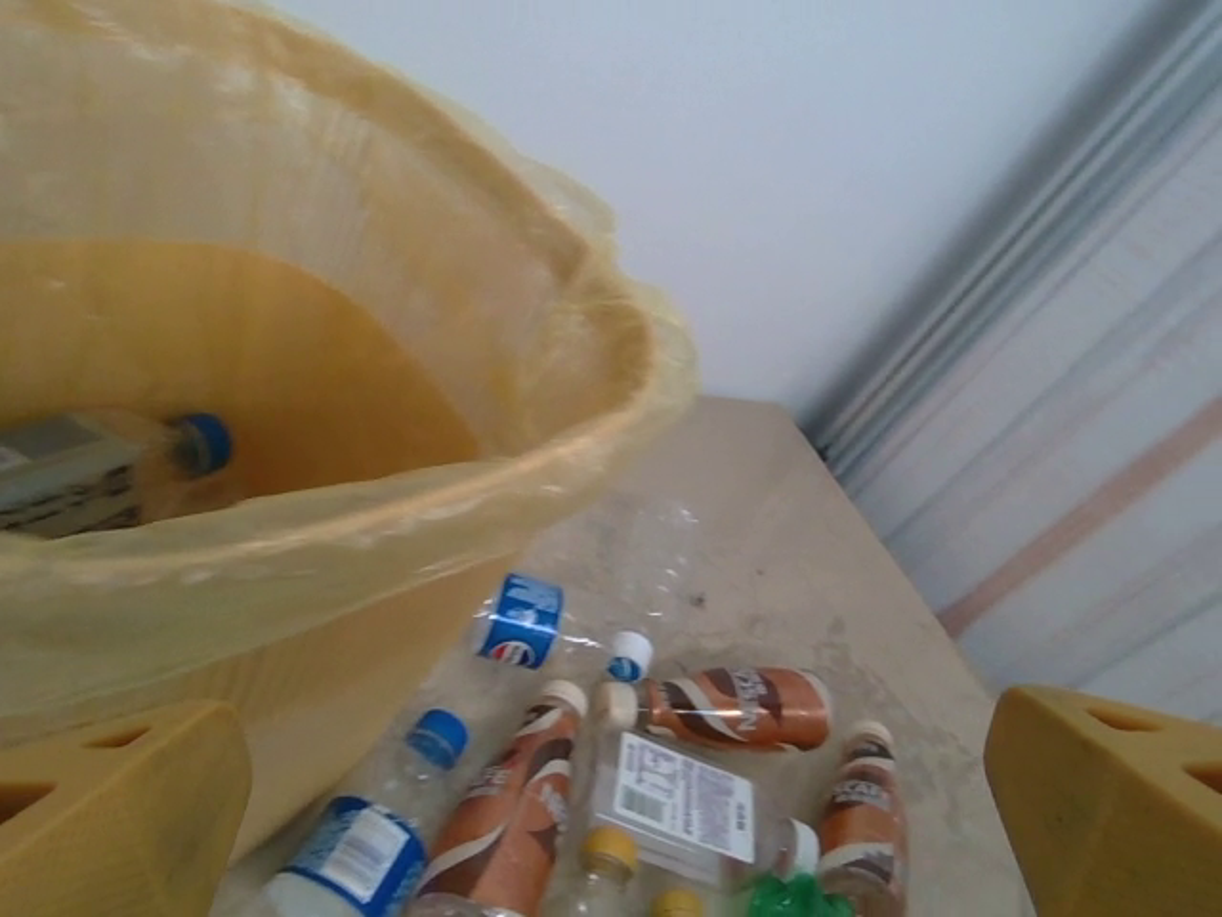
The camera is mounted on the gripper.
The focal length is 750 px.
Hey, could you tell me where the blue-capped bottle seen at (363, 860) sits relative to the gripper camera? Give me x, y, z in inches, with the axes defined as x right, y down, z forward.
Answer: [-4.2, 7.1, 12.8]
